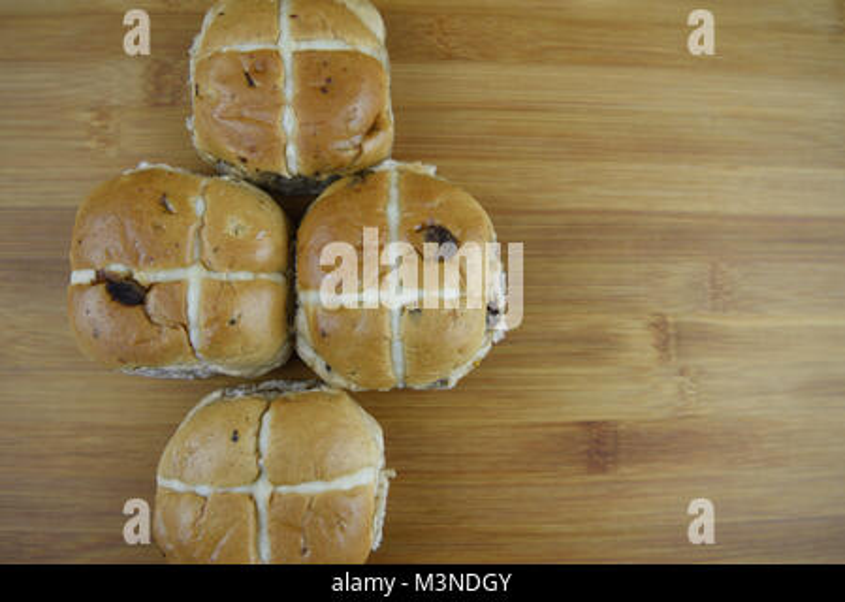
Roughly how far is pixel x=591, y=51 from pixel x=827, y=70 in the actual scene? Answer in cm. Use a full sentence.

Pixel x=827, y=70 lies at a distance from pixel x=591, y=51 of about 10.2 centimetres.

nearer the camera? pixel x=591, y=51 or the baked bread roll at pixel x=273, y=478
Use a full sentence.

Depth-wise, of pixel x=591, y=51 and the baked bread roll at pixel x=273, y=478, the nearer is the baked bread roll at pixel x=273, y=478.

How far apart, point to point, are pixel x=142, y=260 and the baked bread roll at pixel x=273, y=478? Answer in cm. Use a full sentence.

The actual distance between pixel x=142, y=260 and the baked bread roll at pixel x=273, y=478 is close to 8.3 centimetres.

Find the depth of pixel x=318, y=19. Answer in cm. Use a full sentence.

Along the camera's viewing axis, pixel x=318, y=19 is 21.9 centimetres out.

Looking at this photo, what's the depth of pixel x=142, y=260? Answer in cm. Use a full sentence.

The depth at pixel x=142, y=260 is 21.0 centimetres.

How far does the camera sit from pixel x=827, y=70? Answer in cm. Use a full sentence.

Pixel x=827, y=70 sits 27.3 centimetres from the camera.

